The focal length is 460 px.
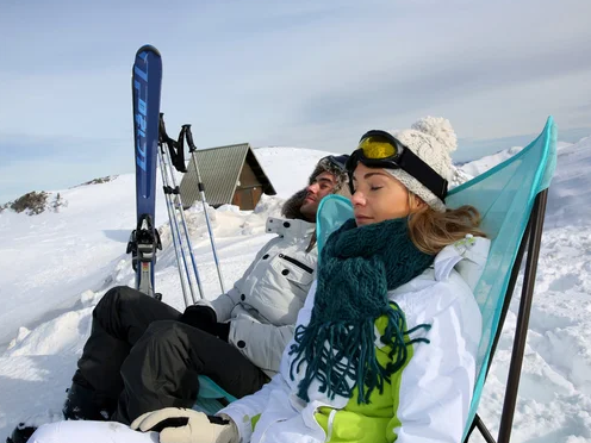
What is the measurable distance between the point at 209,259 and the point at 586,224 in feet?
17.9

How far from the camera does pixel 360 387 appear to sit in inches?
52.3

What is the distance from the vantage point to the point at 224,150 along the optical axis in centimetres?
2007

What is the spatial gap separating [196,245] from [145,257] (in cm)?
575

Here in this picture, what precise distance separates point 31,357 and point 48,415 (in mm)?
1282

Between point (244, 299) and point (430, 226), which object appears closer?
point (430, 226)

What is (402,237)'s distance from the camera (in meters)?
1.45

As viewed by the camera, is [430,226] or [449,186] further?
[449,186]

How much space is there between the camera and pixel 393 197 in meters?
1.60

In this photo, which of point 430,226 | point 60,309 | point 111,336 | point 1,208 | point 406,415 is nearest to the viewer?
point 406,415

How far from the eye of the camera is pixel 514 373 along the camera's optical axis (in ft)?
4.44

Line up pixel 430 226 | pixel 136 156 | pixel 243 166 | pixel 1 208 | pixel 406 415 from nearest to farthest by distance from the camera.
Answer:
pixel 406 415 < pixel 430 226 < pixel 136 156 < pixel 243 166 < pixel 1 208

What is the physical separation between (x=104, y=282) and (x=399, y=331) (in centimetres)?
925

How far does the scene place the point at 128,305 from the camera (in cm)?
249

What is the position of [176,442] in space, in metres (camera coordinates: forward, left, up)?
(1.51, 0.39, -0.73)

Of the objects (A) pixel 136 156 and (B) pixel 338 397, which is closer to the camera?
(B) pixel 338 397

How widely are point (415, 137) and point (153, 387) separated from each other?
1.46 meters

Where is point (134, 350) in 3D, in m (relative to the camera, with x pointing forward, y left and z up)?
(2.00, 0.71, -0.57)

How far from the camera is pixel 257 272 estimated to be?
103 inches

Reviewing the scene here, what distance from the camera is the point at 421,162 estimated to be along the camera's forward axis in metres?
1.60

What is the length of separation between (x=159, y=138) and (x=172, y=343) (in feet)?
9.24

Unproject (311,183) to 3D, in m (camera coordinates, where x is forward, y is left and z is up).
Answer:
(2.89, -0.10, 0.24)

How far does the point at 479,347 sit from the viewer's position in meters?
1.47
